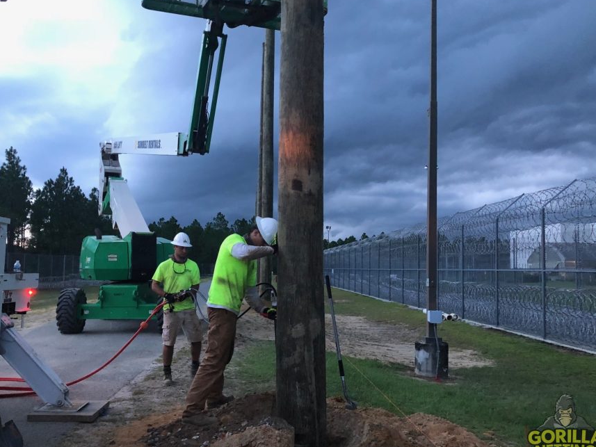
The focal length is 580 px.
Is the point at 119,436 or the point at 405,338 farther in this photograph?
the point at 405,338

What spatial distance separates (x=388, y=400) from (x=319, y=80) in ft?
13.1

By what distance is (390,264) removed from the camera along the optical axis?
83.1 feet

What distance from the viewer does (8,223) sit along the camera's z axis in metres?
6.35

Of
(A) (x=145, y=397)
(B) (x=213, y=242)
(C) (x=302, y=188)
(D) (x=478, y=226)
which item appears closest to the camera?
(C) (x=302, y=188)

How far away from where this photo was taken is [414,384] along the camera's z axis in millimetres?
7957

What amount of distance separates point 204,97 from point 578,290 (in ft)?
27.0

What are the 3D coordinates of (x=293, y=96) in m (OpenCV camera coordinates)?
(-0.04, -0.99, 4.57)

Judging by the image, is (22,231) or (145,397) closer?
(145,397)

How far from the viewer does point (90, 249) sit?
13.2 m

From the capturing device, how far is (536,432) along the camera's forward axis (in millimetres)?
5199

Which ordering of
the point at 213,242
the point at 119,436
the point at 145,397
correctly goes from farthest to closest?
the point at 213,242
the point at 145,397
the point at 119,436

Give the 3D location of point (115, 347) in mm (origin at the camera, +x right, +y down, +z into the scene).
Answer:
(-3692, 2522, 11554)

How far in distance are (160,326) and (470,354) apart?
699cm

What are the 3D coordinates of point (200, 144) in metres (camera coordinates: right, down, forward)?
(-1.97, -1.59, 11.69)

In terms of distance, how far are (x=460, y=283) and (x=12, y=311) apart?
1362cm

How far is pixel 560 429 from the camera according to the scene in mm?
5069

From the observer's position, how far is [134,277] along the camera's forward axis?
13.1 meters

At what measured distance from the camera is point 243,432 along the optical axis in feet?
14.5

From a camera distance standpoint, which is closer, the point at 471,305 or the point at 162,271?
the point at 162,271

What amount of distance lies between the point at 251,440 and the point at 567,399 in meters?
2.73

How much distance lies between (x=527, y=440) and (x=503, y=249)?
10.3 meters

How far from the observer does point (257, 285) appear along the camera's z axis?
20.4 feet
